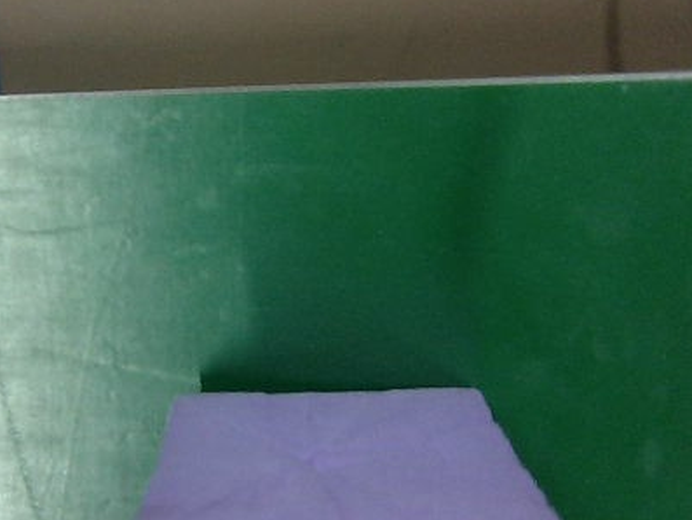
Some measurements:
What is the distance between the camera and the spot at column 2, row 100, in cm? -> ~14.9 centimetres
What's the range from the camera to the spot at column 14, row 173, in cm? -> ~15.2 centimetres
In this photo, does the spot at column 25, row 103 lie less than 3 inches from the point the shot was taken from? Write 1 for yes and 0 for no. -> 0
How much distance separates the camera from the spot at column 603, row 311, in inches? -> ~6.3 inches
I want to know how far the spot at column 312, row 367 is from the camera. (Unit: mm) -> ~161 millimetres
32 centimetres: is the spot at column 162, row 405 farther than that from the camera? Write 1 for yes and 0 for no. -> 0
